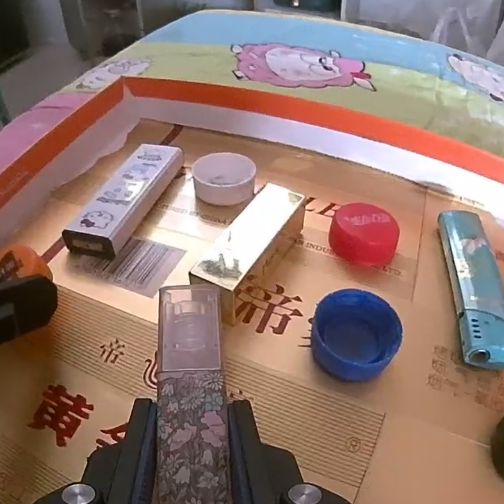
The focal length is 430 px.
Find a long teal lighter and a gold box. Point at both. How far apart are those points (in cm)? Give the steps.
Long teal lighter: pixel (477, 289), depth ≈ 13.9 cm
Gold box: pixel (249, 245), depth ≈ 15.1 cm
Difference across the image ≈ 9.0 cm
Depth difference = 15.1 - 13.9 = 1.2 cm
Distance = √(difference across the image² + depth difference²) = √(9.0² + 1.2²) = 9.1 cm
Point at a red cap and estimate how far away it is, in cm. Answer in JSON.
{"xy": [364, 233], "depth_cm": 16.2}
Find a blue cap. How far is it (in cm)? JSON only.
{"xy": [355, 334], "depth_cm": 13.7}
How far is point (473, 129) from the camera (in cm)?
24.1
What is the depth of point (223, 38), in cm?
36.5
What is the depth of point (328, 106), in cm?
19.6
